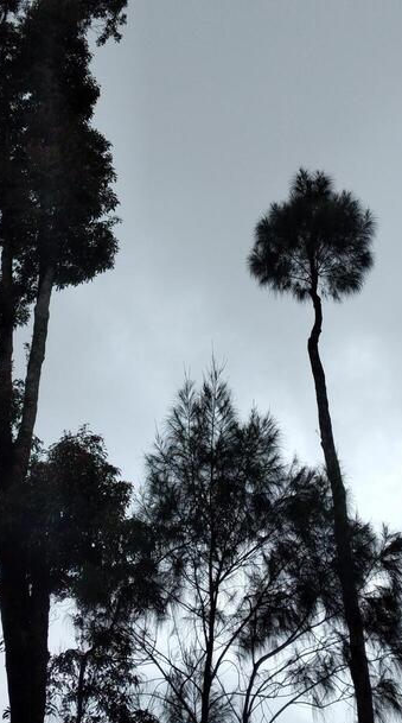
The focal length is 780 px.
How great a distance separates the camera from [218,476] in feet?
49.4

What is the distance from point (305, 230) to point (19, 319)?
665 centimetres

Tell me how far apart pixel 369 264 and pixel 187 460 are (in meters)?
6.02

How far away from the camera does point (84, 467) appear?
13.2 metres

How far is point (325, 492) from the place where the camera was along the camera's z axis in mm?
14592

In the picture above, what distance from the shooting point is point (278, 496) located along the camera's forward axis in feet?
49.4

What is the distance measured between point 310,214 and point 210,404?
5013 millimetres

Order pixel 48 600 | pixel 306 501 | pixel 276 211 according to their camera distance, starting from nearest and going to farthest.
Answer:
1. pixel 48 600
2. pixel 306 501
3. pixel 276 211

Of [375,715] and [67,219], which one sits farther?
[67,219]

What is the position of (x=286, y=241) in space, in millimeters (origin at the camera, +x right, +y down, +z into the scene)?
(1951, -2735, 17549)

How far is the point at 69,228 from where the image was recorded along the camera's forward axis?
16.5 m

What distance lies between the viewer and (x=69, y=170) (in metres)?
16.0

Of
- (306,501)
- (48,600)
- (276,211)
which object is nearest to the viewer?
(48,600)

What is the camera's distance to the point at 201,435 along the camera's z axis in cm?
1548

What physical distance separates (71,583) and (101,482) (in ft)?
5.45

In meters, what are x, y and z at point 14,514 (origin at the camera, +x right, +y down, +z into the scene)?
(-2.86, 2.34, 12.16)

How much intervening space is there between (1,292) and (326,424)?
6.81 m

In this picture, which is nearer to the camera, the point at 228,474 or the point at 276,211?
the point at 228,474

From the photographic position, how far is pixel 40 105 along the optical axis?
17144 mm

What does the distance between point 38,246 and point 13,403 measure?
3929 millimetres

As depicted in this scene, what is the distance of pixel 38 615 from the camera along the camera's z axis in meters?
11.9

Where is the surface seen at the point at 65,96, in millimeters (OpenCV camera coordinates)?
(-3188, -6221, 17829)
